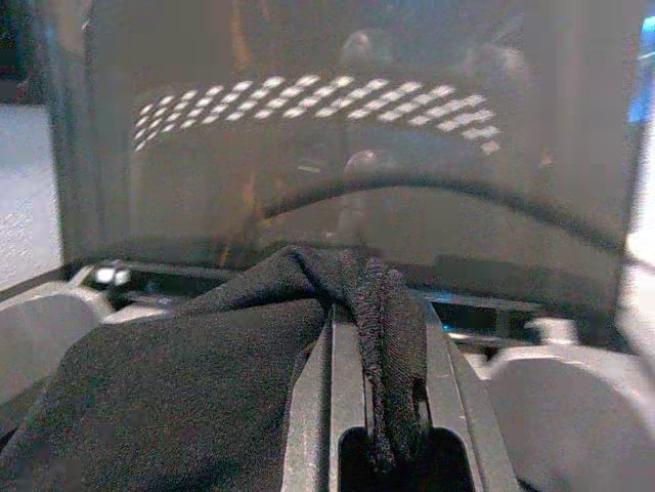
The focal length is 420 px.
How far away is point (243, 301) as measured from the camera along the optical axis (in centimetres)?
12.1

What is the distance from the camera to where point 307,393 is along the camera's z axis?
0.237 feet

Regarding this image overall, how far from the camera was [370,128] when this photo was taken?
0.275m

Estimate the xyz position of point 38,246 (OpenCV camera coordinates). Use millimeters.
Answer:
(-346, 7, 493)

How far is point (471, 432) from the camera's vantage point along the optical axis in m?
0.067

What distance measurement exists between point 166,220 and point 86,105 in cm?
11.8

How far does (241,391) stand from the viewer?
10.2 cm

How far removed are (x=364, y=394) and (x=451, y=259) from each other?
0.731 ft

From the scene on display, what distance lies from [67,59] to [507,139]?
1.145 ft

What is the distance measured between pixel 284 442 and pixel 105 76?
1.202ft

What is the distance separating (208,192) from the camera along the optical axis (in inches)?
13.20

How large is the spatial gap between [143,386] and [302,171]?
0.214 metres

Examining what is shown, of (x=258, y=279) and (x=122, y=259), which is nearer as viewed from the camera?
(x=258, y=279)

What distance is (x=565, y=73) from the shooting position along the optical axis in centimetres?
23.1

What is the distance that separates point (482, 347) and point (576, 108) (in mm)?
151

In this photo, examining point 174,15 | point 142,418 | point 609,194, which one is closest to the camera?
point 142,418

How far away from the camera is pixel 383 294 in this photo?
93 mm

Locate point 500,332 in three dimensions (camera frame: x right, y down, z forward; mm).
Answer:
(110, 58, 263)

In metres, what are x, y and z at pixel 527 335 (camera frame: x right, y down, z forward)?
(0.124, 0.059, 0.257)

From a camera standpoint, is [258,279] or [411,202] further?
[411,202]

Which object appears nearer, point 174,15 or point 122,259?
point 174,15

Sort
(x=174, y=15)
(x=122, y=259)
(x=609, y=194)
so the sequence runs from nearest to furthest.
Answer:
(x=609, y=194)
(x=174, y=15)
(x=122, y=259)

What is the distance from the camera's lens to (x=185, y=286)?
13.20 inches
